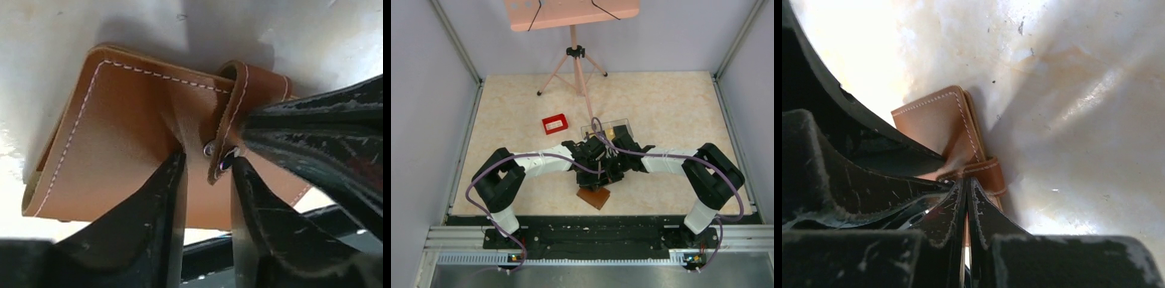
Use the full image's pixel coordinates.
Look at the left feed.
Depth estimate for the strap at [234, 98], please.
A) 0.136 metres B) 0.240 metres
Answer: A) 0.136 metres
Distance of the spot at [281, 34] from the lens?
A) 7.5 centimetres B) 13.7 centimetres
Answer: B) 13.7 centimetres
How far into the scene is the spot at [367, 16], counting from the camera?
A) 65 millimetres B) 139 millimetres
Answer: B) 139 millimetres
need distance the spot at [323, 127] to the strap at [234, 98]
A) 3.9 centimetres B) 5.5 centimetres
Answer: A) 3.9 centimetres
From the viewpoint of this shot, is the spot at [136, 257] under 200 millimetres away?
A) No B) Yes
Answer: B) Yes
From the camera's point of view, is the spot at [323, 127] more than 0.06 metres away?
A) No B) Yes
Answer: B) Yes
